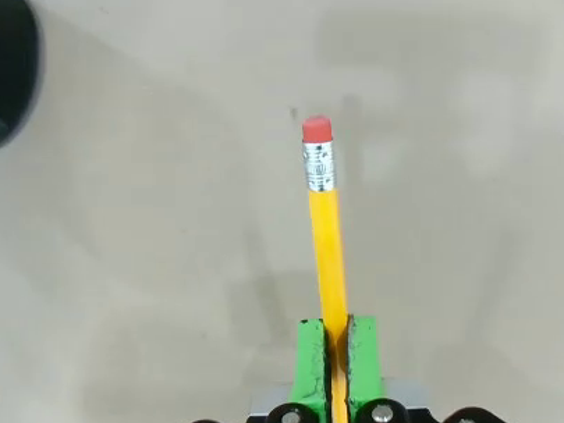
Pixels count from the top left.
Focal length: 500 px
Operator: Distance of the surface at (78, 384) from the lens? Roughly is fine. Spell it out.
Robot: twenty-three centimetres
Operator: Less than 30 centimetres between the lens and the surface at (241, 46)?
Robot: yes
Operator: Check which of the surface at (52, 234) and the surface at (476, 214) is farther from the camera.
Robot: the surface at (52, 234)
